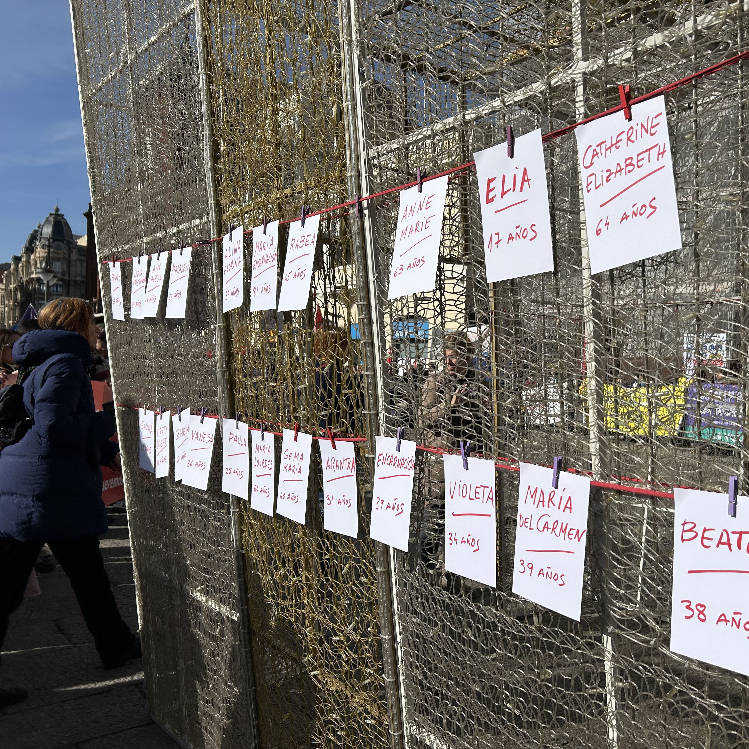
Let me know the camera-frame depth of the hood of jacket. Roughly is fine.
The hood of jacket has a depth from the camera of 3.7 m.
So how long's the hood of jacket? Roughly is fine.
Taking its longest dimension, the hood of jacket measures about 0.3 m.
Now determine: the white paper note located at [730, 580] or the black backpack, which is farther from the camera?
For the white paper note located at [730, 580] versus the black backpack, the deeper object is the black backpack.
